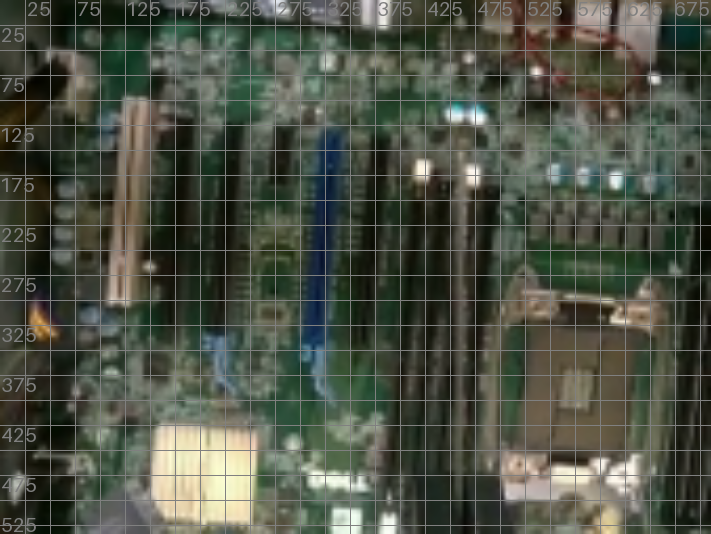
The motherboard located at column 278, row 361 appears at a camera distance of 34.6 cm.
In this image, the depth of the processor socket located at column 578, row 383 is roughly 34.4 cm.
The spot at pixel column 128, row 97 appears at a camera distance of 33.0 cm.
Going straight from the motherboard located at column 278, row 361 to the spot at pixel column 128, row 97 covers 12.8 cm.
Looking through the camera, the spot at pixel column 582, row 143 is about 33.7 cm away.
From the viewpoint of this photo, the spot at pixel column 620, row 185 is 33.1 cm away.
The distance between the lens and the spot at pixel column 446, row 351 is 34.0 cm.
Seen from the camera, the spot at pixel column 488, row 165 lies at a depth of 33.8 cm.
